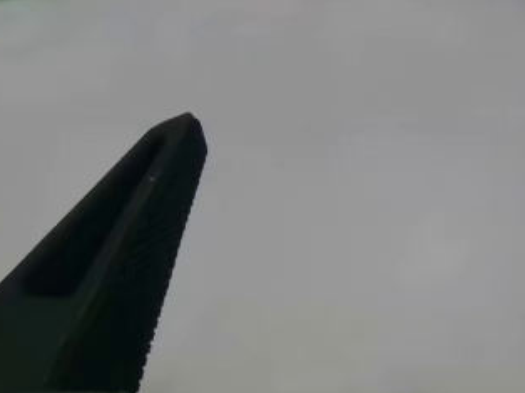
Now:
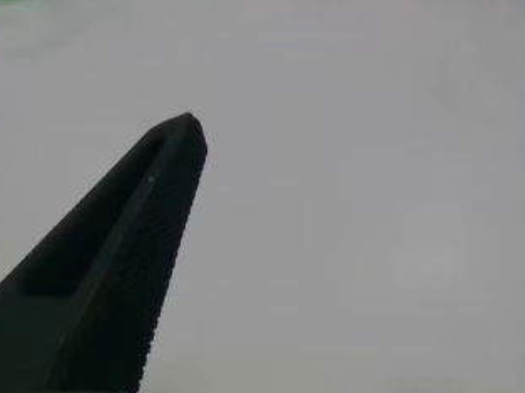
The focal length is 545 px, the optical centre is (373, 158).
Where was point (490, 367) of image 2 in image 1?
[491, 370]
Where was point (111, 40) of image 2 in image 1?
[107, 39]
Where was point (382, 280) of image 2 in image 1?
[381, 282]
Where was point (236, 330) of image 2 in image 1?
[233, 333]
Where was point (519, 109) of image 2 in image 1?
[519, 108]
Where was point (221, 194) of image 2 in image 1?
[219, 195]
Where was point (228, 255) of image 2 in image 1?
[225, 256]
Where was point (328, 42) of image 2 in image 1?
[327, 40]
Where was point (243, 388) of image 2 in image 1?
out of view
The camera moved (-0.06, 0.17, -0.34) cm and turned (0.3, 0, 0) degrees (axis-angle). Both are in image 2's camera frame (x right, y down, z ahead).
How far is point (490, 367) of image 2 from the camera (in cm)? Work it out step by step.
Same point in image 1: (491, 370)
Lens distortion: small
With the camera's turn undone = (491, 370) rotated by (-0.3, 0, 0) degrees = (491, 373)
Shift in y = 373 - 367 = 6 px, too small to triangulate
Depth by eye: about 23.6 cm
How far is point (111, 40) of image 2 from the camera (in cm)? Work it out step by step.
Same point in image 1: (107, 39)
Lens distortion: small
With the camera's turn undone = (107, 39) rotated by (-0.3, 0, 0) degrees = (107, 42)
Shift in x = 107 - 111 = -4 px, too small to triangulate
Depth by eye: about 38.2 cm
